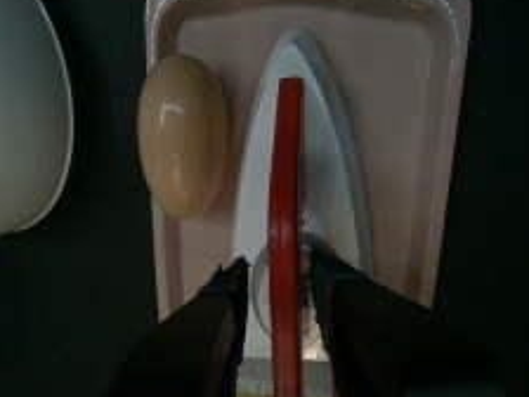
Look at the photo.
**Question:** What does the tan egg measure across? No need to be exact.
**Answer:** 4 cm

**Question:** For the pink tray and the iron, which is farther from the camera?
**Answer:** the pink tray

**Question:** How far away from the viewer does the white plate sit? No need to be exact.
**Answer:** 17 cm

